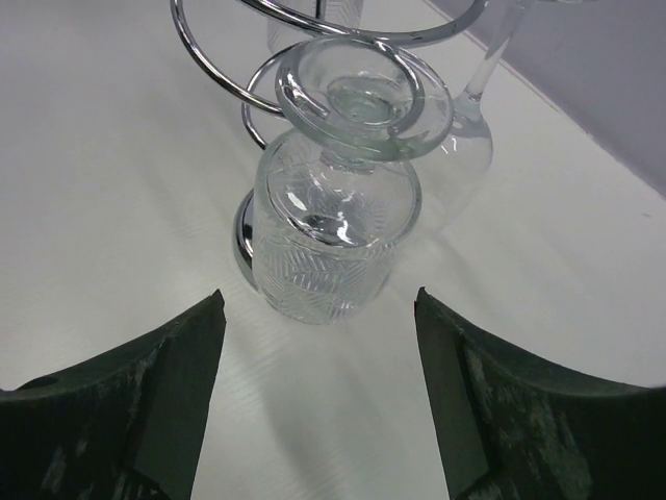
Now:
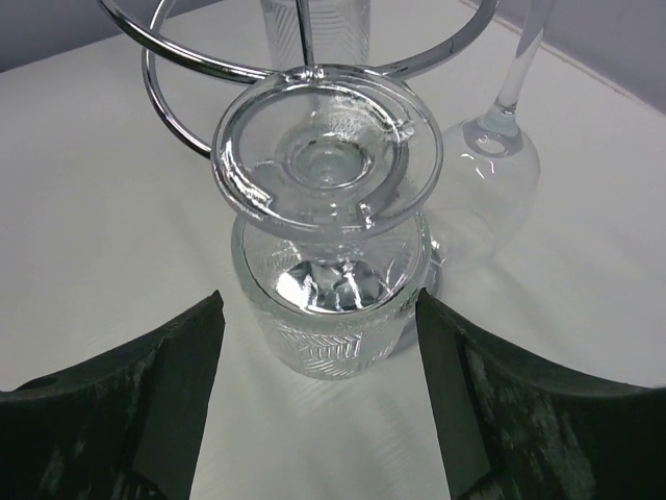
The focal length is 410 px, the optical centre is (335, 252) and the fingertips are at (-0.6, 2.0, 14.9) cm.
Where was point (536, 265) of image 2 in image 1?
[476, 241]
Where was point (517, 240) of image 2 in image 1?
[462, 219]
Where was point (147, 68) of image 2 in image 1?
[177, 2]
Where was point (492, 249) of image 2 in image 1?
[441, 223]
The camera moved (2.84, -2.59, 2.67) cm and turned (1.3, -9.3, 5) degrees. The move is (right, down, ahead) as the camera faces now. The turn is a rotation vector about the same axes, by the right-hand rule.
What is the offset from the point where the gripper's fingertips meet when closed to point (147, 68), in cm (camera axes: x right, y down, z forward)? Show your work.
Same point in image 1: (177, 2)
Lens distortion: small
With the camera's turn undone = (177, 2) rotated by (-1.3, 9.3, -5) degrees = (232, 38)
Parallax in x = 232 − 147 = 85 px
Pixels from centre = 232 − 335 = -103 px
Depth = (focal length × move right − pixels from centre × move ahead) / parallax = (410 × 2.84 − (-103) × 2.67) / 85 = (1164.4 − (-275.01)) / 85 = 1439.41 / 85 = 16.9 cm
Right of the camera ≈ -7.9 cm
Down from the camera ≈ -7.7 cm
Offset = (right, down, depth) − fingertips = (-7.9, -7.7, 16.9) − (-0.6, 2.0, 14.9) = (-7.3, -9.7, 2.0) cm
Between the fingers? no
